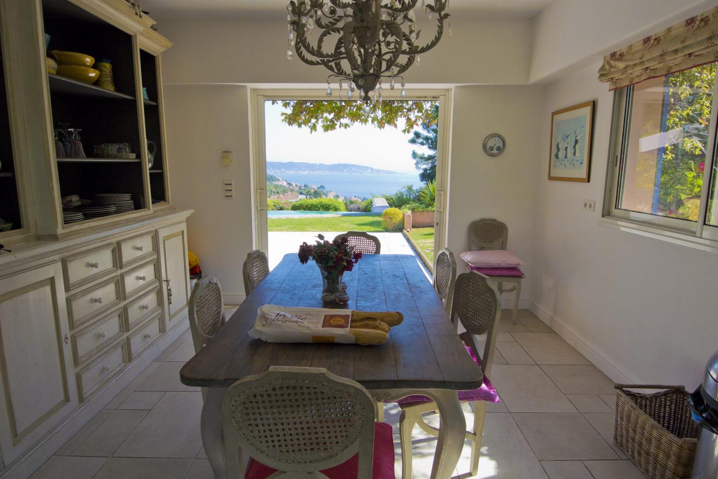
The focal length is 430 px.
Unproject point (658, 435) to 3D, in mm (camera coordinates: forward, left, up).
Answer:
(1916, -1335, -872)

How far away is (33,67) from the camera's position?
6.85 ft

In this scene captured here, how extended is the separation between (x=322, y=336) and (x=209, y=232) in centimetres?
304

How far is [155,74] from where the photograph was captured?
3387 millimetres

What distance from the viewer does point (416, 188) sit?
453cm

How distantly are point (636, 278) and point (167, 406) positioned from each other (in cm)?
296

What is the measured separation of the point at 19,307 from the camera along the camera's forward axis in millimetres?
1935

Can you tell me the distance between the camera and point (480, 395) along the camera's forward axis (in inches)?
73.2

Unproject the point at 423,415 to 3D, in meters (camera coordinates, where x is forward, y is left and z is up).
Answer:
(2.44, -0.36, -1.00)

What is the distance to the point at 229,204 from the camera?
13.9 ft

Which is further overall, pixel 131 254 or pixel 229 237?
pixel 229 237

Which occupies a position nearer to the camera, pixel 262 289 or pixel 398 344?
pixel 398 344

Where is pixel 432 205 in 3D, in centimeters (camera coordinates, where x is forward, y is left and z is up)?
(456, -78, 36)

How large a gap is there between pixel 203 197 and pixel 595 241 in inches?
136

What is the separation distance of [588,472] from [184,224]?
3245 millimetres

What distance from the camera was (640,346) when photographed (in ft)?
8.61

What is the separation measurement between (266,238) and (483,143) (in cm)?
239

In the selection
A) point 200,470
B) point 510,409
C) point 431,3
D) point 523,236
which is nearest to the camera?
point 200,470

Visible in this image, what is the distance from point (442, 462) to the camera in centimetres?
156

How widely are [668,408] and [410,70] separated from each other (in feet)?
10.2

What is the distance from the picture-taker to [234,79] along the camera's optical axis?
3.92m

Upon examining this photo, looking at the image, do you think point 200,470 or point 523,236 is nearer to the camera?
point 200,470

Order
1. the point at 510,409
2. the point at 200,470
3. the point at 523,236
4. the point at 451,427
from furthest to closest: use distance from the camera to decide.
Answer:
the point at 523,236, the point at 510,409, the point at 200,470, the point at 451,427
